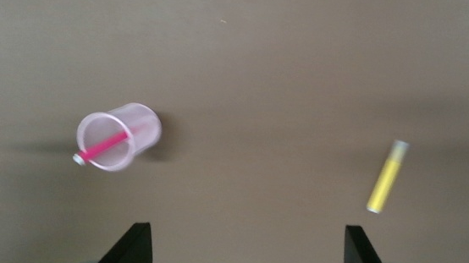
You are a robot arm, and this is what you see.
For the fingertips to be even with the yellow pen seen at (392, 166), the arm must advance 36.9 centimetres.
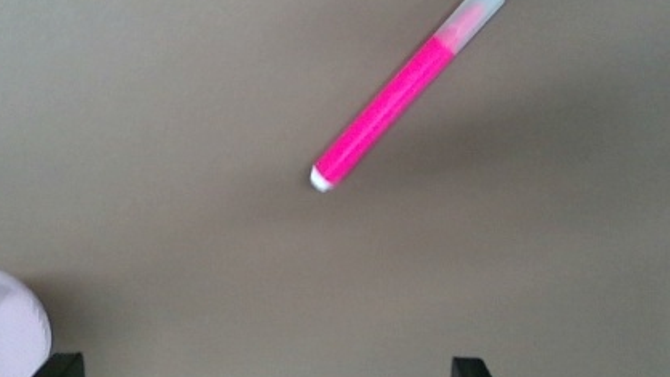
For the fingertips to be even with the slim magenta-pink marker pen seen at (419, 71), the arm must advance 16.0 centimetres.
